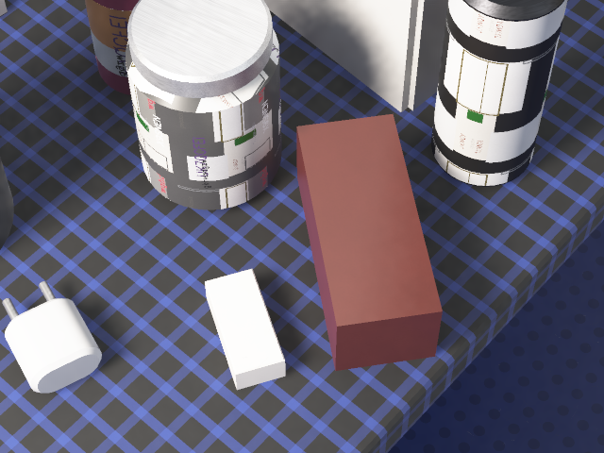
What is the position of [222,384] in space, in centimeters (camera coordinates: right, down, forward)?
(-3.7, 7.4, 65.8)

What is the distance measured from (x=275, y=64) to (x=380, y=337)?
0.447 ft

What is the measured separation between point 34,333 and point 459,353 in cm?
20.0

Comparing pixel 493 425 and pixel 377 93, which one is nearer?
pixel 377 93

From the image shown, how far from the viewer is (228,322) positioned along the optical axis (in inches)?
25.89

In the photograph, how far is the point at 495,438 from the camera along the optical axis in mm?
1455

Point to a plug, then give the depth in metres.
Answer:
(51, 343), 0.644 metres

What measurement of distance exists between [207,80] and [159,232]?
0.355 ft

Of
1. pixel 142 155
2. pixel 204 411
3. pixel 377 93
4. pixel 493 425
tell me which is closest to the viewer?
pixel 204 411

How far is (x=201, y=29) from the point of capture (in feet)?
2.106

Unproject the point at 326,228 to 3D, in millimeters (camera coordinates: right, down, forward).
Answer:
(11, 1, 656)

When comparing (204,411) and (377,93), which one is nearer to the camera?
(204,411)

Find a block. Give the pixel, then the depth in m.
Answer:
[367, 243], 0.651 m

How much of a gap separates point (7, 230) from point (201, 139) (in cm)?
11.8

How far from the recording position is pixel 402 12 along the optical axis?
0.688 meters

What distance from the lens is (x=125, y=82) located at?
747 millimetres

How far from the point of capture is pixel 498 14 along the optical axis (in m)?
0.611

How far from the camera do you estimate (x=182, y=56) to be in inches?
24.92

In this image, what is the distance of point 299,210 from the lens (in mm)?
713
